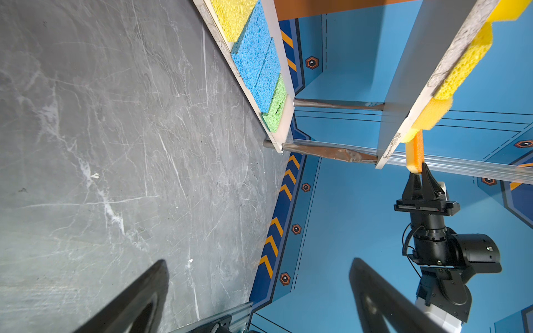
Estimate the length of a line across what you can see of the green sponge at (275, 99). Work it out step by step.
Physical span ≈ 12.1 cm
Opposite edges: (267, 127), (282, 80)
Span in pixels = √((282 - 267)² + (127 - 80)²) = 49 px
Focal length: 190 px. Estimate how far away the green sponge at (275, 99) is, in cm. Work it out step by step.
Depth = focal length × physical span / span in pixels = 190 × 12.1 / 49 = 46.9 cm
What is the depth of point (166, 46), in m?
0.267
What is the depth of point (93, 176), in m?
0.211
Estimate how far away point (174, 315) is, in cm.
36.6
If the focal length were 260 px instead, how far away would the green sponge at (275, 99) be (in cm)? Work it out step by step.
Depth = focal length × physical span / span in pixels = 260 × 12.1 / 49 = 64.2 cm
